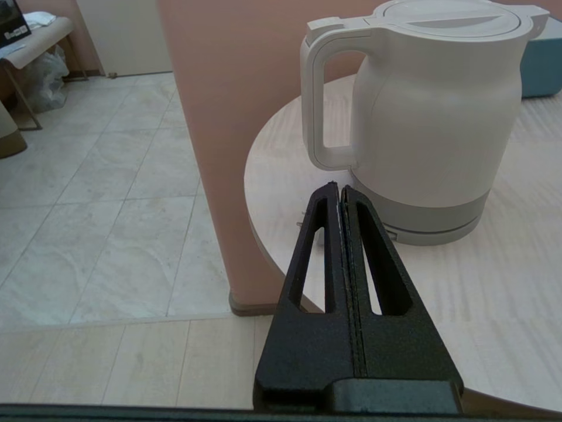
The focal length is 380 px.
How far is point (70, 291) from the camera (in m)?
1.327
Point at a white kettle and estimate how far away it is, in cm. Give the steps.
Position in the image: (434, 111)
Opposite edges: (300, 71), (509, 137)
Span in the image = √((509 − 300)² + (137 − 71)²) = 219 px
Real span ≈ 17.5 cm
Depth = focal length × real span ÷ span in the image = 380 × 17.5 ÷ 219 = 30.4 cm
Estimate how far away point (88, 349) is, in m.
1.165
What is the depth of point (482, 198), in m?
0.349
